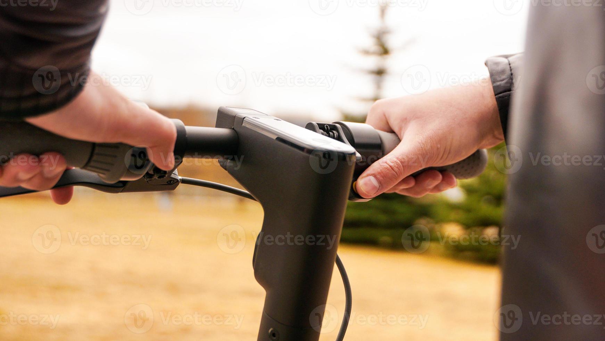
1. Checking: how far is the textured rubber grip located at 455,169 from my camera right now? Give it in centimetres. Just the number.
62.0
